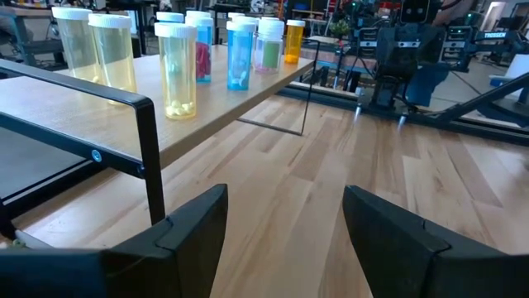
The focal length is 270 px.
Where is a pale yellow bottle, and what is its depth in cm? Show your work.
Location: (177, 34)
Edges: (175, 23), (175, 118)
Apparent span = 118 − 23 = 95 px
Physical span ≈ 6.3 cm
Distance from the camera = focal length × physical span / apparent span = 270 × 6.3 / 95 = 17.9 cm
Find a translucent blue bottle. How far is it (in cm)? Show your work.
Location: (241, 30)
Edges: (241, 22), (241, 89)
Apparent span = 89 − 22 = 67 px
Physical span ≈ 6.2 cm
Distance from the camera = focal length × physical span / apparent span = 270 × 6.2 / 67 = 25.0 cm
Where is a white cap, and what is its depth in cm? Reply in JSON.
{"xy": [105, 21], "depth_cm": 17.7}
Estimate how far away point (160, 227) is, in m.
0.07
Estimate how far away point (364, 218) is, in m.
0.09
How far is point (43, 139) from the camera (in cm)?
16.5
